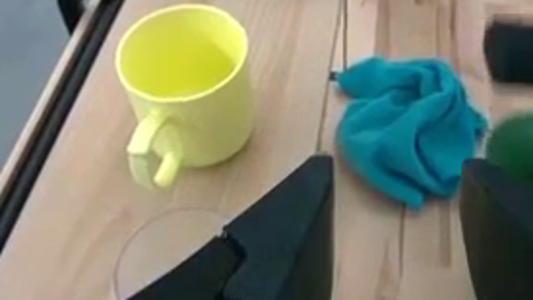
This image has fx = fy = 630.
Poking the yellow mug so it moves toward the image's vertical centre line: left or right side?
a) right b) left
b
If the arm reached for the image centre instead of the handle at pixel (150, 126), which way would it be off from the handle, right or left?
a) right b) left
a
